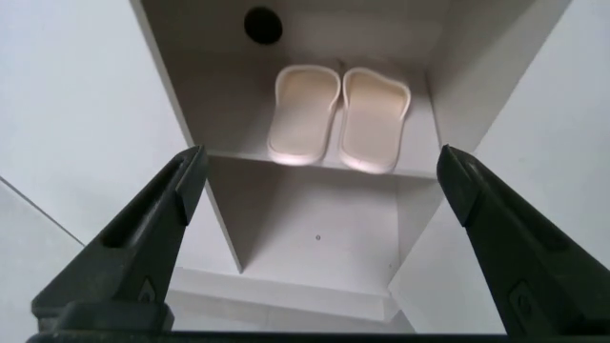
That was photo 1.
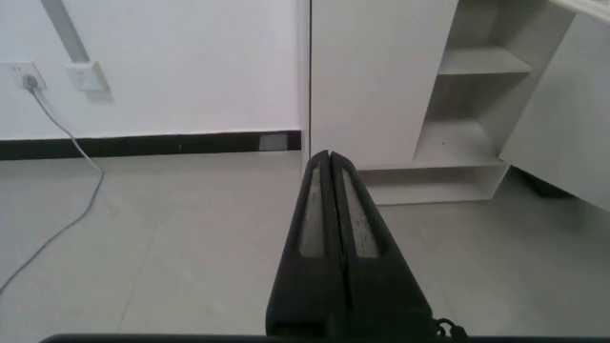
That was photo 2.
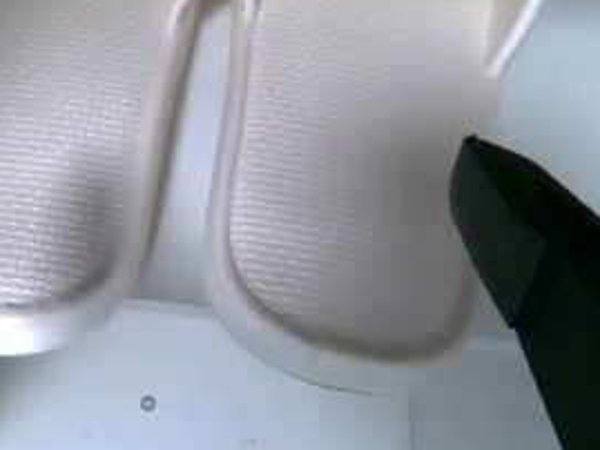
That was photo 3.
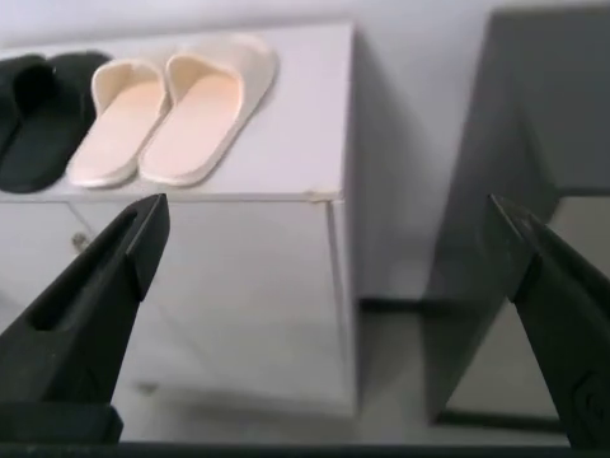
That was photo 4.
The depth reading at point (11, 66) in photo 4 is 46 cm.
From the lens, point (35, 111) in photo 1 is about 21 cm away.
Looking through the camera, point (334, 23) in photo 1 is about 43 cm away.
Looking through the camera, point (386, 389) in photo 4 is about 95 cm away.
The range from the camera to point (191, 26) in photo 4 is 55 cm.
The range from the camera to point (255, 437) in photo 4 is 90 cm.
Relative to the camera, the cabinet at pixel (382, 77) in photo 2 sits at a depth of 57 cm.
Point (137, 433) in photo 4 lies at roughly 93 cm from the camera.
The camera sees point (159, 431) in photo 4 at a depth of 93 cm.
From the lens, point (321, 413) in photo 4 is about 93 cm away.
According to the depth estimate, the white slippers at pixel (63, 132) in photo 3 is 17 cm from the camera.
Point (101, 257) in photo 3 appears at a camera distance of 17 cm.
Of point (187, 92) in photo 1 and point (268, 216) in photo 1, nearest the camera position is point (187, 92) in photo 1.
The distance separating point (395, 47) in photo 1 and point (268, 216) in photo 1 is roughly 35 cm.
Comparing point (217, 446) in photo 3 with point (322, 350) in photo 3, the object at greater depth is point (217, 446) in photo 3.
